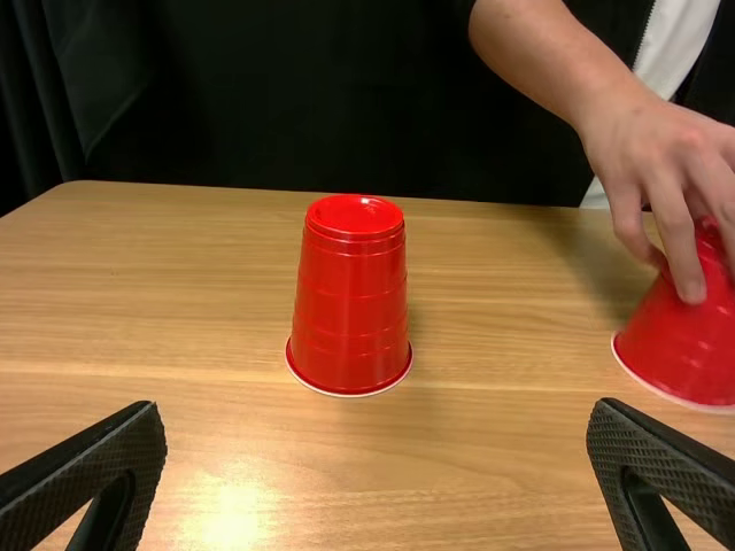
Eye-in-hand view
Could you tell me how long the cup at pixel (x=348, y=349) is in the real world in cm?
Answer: 13.2
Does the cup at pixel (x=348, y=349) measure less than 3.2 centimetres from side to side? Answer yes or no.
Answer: No
